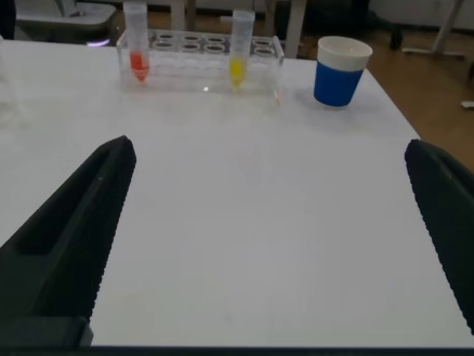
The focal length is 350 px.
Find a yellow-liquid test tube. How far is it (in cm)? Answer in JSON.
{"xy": [242, 15], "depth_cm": 49.7}
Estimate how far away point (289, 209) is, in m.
0.372
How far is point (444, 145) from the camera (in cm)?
184.7
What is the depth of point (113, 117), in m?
0.477
